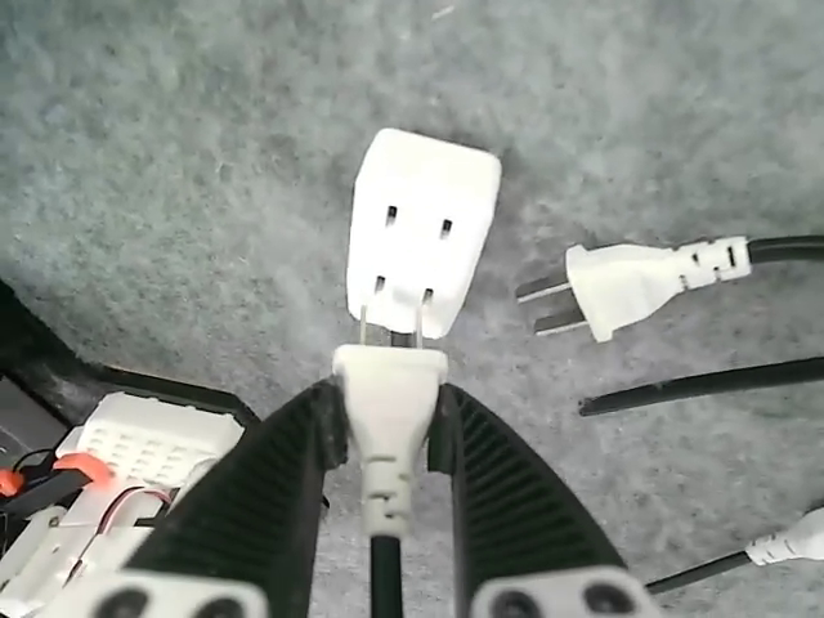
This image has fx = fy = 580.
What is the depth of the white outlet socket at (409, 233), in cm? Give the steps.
Physical size ≈ 3.2 cm
Endpoints: (350, 219), (480, 251)
Size in the image = √((480 − 350)² + (251 − 219)²) = 134 px
Distance = focal length × physical size / size in the image = 580 × 3.2 / 134 = 13.9 cm
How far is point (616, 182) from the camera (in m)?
0.140
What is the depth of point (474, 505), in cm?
9.9
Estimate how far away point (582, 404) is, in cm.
18.6
